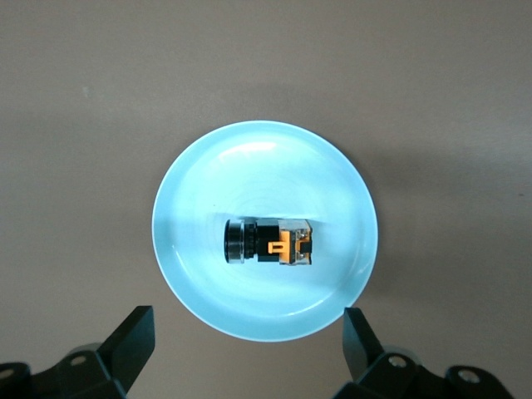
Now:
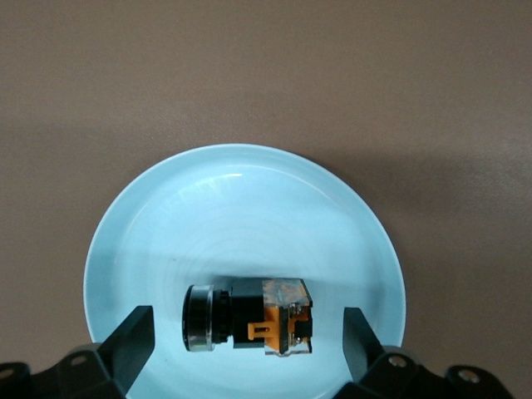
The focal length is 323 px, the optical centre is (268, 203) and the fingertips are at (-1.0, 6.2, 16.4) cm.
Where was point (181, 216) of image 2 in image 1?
[220, 173]
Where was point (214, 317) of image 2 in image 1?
[245, 240]
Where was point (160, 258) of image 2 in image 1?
[205, 203]
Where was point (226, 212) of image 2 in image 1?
[253, 170]
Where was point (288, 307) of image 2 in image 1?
[296, 231]
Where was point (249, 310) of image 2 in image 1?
[269, 235]
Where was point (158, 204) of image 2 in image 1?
[203, 165]
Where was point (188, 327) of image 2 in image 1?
[228, 246]
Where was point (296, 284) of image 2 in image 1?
[302, 221]
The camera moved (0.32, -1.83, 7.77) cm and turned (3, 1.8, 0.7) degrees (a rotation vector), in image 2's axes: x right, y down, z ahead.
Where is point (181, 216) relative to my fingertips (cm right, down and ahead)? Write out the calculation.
Match in image 1: (220, 173)
Lens distortion: small
Without the rotation = (220, 173) rotated by (-3, -1.8, -0.7) degrees = (209, 191)
Shift in x = 209 − 181 = 28 px
Pixels from centre = 209 − 268 = -59 px
Depth = (focal length × move right − pixels from centre × move ahead) ÷ shift = (323 × 0.32 − (-59) × 7.77) ÷ 28 = (103.36 − (-458.43)) ÷ 28 = 561.79 ÷ 28 = 20.1 cm
Right of the camera = (x − centre x) × depth ÷ focal length = (181 − 268) × 20.1 ÷ 323 = -5.4 cm
Down from the camera = (y − centre y) × depth ÷ focal length = (216 − 203) × 20.1 ÷ 323 = 0.8 cm
From the fingertips = (right, down, depth) − fingertips = (-5.4, 0.8, 20.1) − (-1.0, 6.2, 16.4) = (-4.4, -5.4, 3.7) cm
Is that point where the fingertips would close? no
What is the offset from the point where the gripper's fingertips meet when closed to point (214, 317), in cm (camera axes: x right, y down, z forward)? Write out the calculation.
Match in image 1: (245, 240)
Lens distortion: small
Without the rotation = (245, 240) rotated by (-3, -1.8, -0.7) degrees = (235, 258)
Shift in y = 258 − 317 = -59 px
Pixels from centre = 258 − 203 = 55 px
Depth = (focal length × move down − pixels from centre × move ahead) ÷ shift = (323 × (-1.83) − 55 × 7.77) ÷ (-59) = (-591.09 − 427.35) ÷ (-59) = -1018.44 ÷ (-59) = 17.3 cm
Right of the camera = (x − centre x) × depth ÷ focal length = (214 − 268) × 17.3 ÷ 323 = -2.9 cm
Down from the camera = (y − centre y) × depth ÷ focal length = (317 − 203) × 17.3 ÷ 323 = 6.1 cm
From the fingertips = (right, down, depth) − fingertips = (-2.9, 6.1, 17.3) − (-1.0, 6.2, 16.4) = (-1.9, -0.1, 0.9) cm
Is that point where the fingertips would close? maybe
